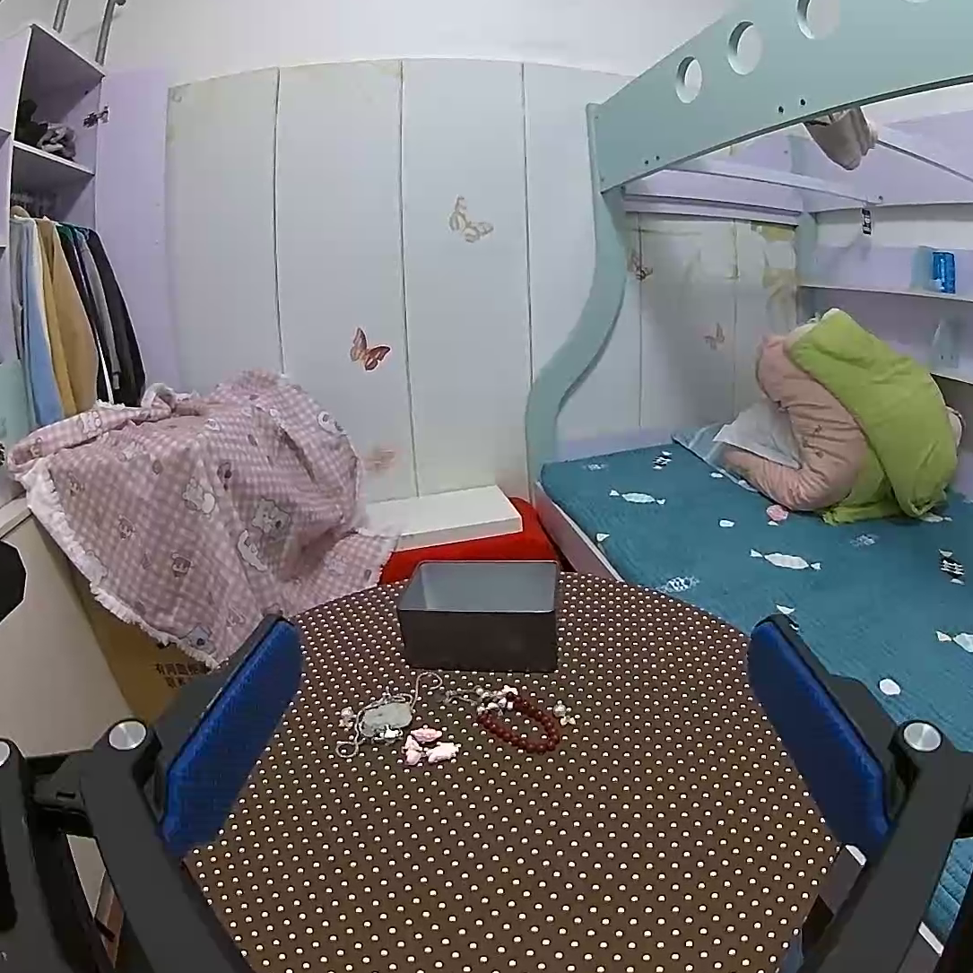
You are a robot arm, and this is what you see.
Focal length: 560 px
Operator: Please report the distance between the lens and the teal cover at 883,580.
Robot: 1026 mm
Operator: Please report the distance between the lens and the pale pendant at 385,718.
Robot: 418 mm
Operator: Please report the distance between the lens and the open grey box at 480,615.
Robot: 467 mm
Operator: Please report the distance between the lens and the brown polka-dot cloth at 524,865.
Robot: 284 mm
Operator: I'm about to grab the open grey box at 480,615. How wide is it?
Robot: 144 mm
